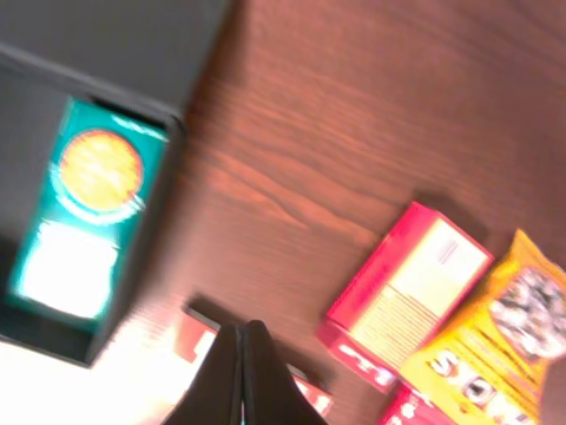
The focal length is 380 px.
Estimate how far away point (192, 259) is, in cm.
33.2
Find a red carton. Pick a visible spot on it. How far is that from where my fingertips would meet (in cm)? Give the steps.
Where the fingertips would meet: pixel (236, 351), depth ≈ 9.5 cm
Red carton: pixel (425, 266), depth ≈ 29.5 cm
Ahead = object depth - fingertip depth = 29.5 - 9.5 = 20.0 cm
Right of the fingertips ≈ 14.6 cm
Down from the fingertips ≈ 0.8 cm
Distance = sqrt(ahead^2 + right^2 + down^2) = sqrt(20.0^2 + 14.6^2 + 0.8^2) = 24.8 cm
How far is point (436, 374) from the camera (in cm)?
31.1
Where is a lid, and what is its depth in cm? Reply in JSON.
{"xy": [124, 47], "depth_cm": 24.8}
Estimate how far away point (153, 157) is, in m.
0.281
